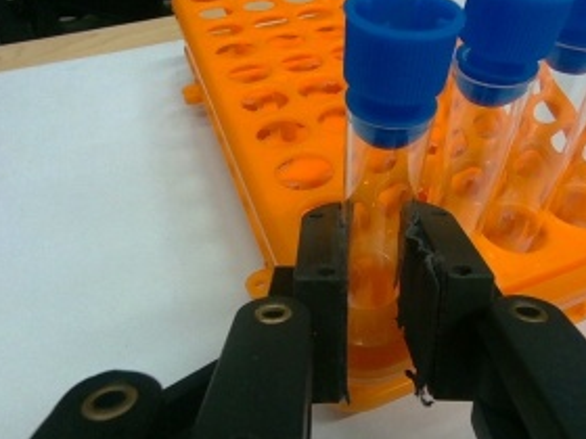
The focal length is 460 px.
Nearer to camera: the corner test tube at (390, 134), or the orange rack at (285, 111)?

The corner test tube, by the look of it.

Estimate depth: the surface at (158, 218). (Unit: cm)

Approximately 20.5 centimeters.

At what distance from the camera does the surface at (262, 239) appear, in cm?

Depth: 14.2 centimeters.

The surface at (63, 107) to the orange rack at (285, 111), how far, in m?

Estimated: 0.170 meters.

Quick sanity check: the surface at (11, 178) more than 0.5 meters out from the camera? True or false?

False

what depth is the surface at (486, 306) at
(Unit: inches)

Its depth is about 2.8 inches.

